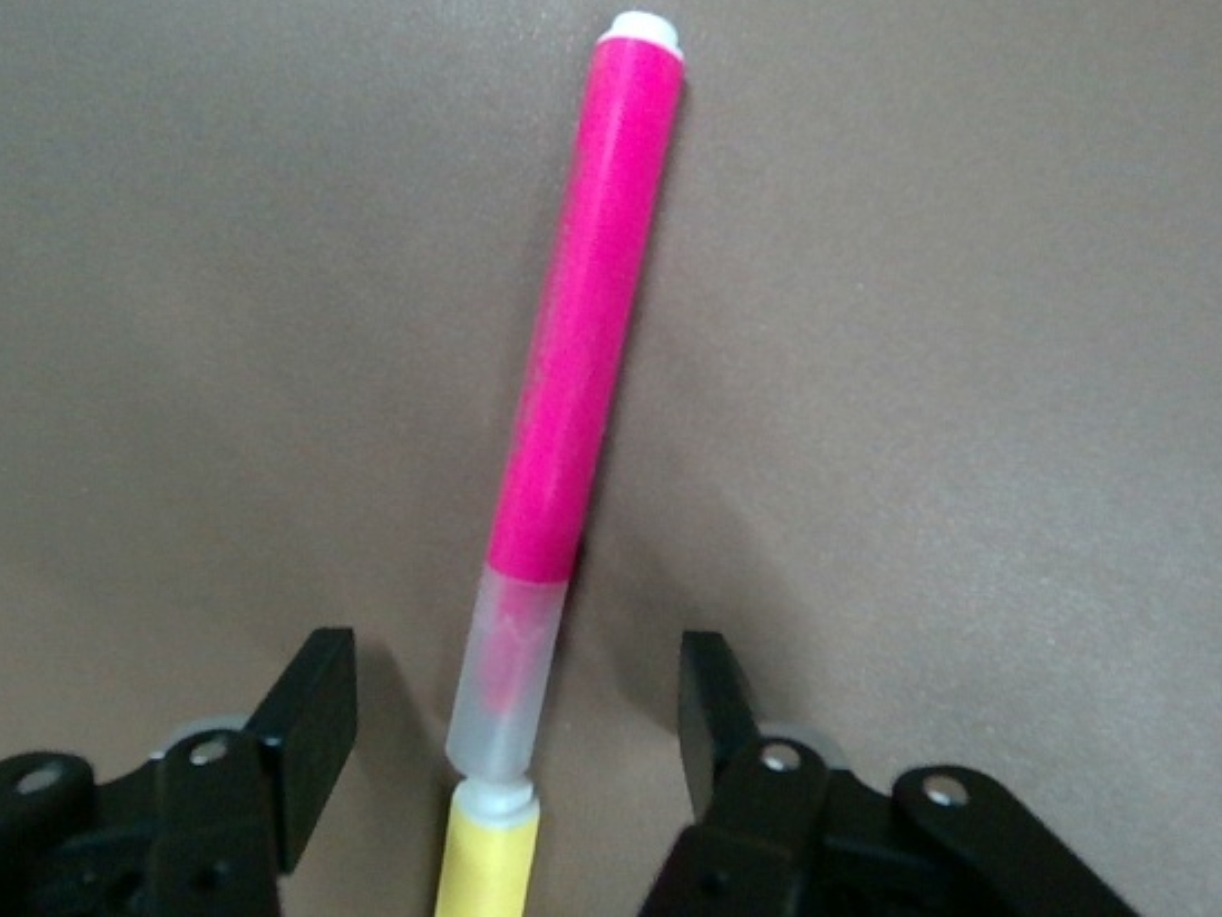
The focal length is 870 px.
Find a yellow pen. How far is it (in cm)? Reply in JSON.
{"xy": [482, 862], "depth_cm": 14.7}
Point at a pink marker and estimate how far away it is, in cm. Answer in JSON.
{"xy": [583, 329], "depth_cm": 14.1}
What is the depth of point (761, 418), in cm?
14.8
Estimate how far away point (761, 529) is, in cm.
14.8
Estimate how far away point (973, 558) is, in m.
0.143
